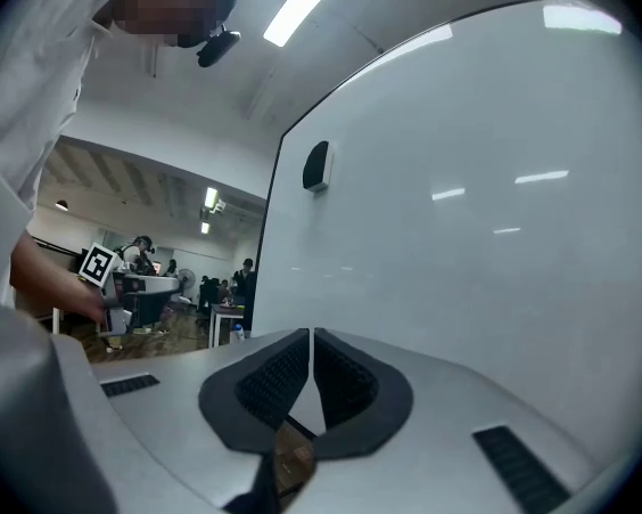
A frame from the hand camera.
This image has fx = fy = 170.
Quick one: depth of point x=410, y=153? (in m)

Roughly 0.19 meters.

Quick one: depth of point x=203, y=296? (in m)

Roughly 4.01 meters.

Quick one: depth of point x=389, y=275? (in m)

Roughly 0.20 meters.

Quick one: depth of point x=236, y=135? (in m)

Roughly 1.79 meters.

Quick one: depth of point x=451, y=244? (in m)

Roughly 0.15 meters.

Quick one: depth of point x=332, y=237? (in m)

Roughly 0.29 meters.

